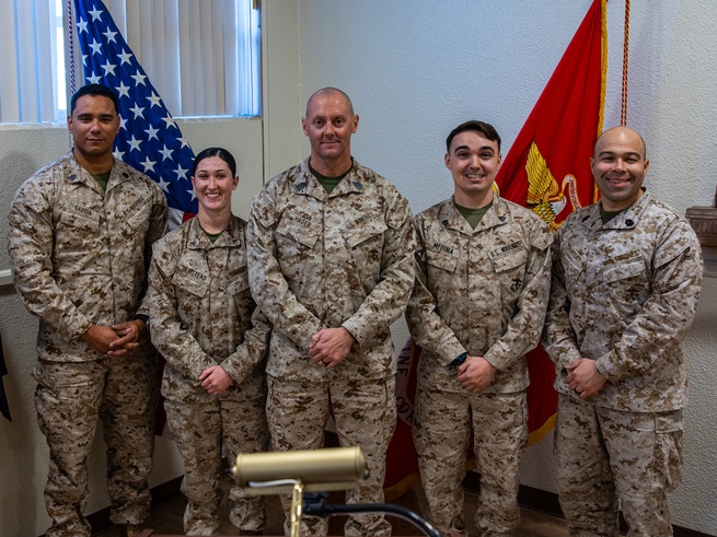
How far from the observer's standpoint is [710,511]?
3214 mm

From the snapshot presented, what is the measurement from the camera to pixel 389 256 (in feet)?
9.09

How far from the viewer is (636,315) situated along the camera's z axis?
2.57 m

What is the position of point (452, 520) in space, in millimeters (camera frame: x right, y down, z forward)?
(329, 885, 2962)

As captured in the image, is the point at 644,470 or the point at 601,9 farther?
the point at 601,9

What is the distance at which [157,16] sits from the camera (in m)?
3.49

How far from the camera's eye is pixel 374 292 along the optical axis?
268cm

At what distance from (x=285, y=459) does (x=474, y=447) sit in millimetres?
1738

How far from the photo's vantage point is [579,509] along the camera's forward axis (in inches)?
112

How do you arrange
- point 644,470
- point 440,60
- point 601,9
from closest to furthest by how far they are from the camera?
1. point 644,470
2. point 601,9
3. point 440,60

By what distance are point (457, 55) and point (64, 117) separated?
5.42 ft

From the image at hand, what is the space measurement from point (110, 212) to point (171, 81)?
1017mm

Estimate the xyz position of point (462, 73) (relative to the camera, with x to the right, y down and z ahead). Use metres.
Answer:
(0.44, -0.84, 3.60)

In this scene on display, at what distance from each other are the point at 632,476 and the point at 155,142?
2.11 metres

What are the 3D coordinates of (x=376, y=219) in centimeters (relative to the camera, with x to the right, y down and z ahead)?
(6, -16, 275)

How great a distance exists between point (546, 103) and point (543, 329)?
35.7 inches

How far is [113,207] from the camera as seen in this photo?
280cm

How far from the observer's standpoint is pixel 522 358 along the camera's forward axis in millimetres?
2836

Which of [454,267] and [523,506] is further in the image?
[523,506]

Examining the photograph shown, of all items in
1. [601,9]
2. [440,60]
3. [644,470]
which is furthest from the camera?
[440,60]

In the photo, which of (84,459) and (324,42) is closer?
(84,459)

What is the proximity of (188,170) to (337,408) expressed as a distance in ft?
3.92

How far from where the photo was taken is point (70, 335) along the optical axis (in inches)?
105
